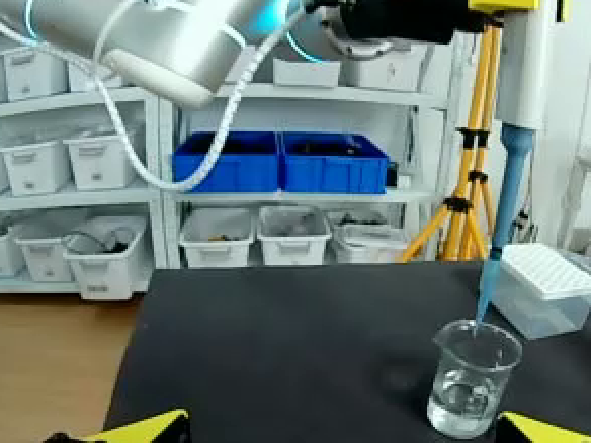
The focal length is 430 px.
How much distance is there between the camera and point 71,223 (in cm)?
189.8

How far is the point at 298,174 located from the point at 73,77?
1.032m

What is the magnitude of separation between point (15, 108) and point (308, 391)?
1.774m

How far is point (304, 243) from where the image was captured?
1.777m

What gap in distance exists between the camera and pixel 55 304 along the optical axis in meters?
1.804

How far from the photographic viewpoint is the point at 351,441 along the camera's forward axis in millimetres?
300

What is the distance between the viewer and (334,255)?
1919 millimetres

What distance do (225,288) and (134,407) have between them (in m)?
0.224

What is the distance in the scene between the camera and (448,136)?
1671mm

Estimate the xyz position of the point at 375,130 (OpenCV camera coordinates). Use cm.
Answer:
(41.4, -48.9, 220.8)

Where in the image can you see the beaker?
(474, 381)

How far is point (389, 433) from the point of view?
1.003 ft

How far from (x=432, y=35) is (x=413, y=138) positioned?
1920mm

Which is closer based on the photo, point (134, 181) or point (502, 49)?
point (502, 49)

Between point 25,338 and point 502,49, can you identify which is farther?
point 25,338

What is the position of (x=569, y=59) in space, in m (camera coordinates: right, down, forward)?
(1.673, -1.084, 2.151)

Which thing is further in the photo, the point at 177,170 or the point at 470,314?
the point at 177,170

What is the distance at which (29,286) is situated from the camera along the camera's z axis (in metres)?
1.759
